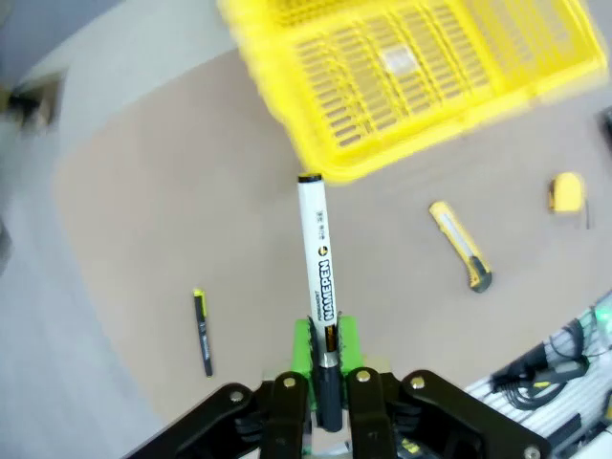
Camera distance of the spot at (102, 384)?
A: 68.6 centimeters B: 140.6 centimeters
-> B
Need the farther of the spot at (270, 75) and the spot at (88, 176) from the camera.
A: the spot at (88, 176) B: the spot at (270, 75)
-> A
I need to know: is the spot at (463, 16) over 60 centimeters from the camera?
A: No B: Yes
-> A
